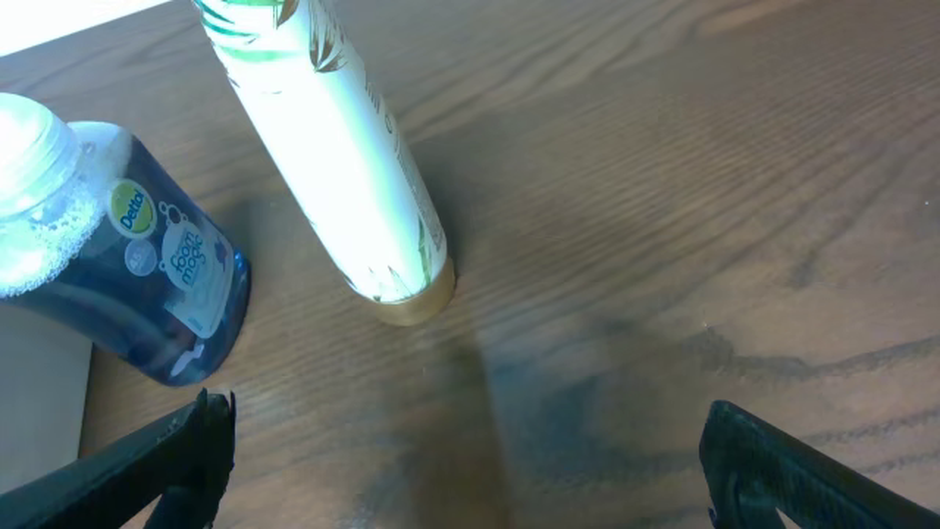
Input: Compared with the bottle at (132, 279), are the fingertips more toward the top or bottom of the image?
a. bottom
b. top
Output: a.
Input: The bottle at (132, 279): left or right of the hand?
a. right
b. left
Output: b.
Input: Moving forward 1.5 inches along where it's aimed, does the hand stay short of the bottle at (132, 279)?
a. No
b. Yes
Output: b.
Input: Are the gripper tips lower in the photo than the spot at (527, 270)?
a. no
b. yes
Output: b.
